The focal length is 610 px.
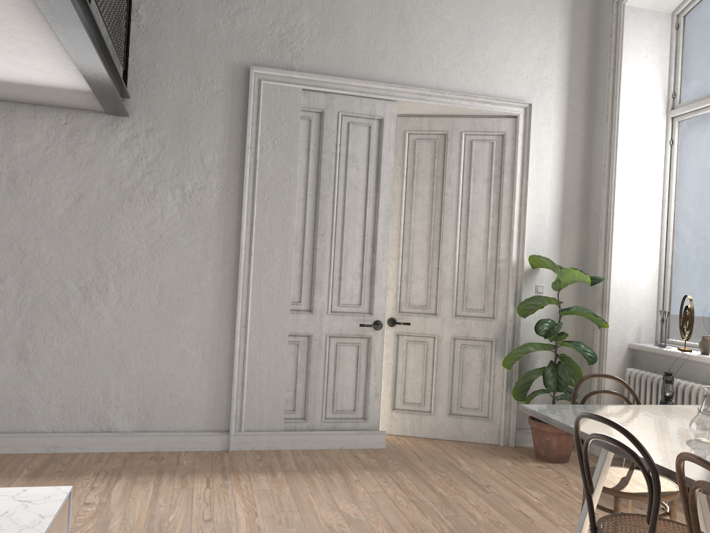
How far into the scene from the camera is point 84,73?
11.5 feet

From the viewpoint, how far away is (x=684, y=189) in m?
5.00

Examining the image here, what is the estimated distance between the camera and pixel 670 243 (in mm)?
5100

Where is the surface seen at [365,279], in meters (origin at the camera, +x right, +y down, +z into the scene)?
(0.09, 0.06, 4.99)

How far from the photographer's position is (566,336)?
513 cm

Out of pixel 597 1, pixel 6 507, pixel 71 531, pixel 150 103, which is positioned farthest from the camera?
pixel 597 1

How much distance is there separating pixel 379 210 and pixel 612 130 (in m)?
2.07

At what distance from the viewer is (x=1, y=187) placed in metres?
4.32

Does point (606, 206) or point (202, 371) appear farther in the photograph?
point (606, 206)

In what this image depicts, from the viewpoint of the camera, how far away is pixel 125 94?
14.4ft

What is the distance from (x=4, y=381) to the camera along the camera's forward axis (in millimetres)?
4326

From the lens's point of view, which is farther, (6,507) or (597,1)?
(597,1)

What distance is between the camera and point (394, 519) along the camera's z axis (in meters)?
3.51

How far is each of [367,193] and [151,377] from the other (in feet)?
7.17

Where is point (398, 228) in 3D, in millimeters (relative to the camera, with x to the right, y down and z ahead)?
(382, -379, 5414)

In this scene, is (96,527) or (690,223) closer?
(96,527)

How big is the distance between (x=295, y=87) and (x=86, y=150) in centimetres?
162

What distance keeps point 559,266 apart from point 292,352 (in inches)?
90.3

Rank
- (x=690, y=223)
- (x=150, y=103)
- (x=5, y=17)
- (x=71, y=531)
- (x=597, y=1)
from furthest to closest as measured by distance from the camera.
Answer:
(x=597, y=1)
(x=690, y=223)
(x=150, y=103)
(x=71, y=531)
(x=5, y=17)

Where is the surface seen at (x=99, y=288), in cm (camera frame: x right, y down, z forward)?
(-186, 12, 447)

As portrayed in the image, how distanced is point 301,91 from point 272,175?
71 centimetres

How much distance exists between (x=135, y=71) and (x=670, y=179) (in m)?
4.35

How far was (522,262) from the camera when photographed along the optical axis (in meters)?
5.23
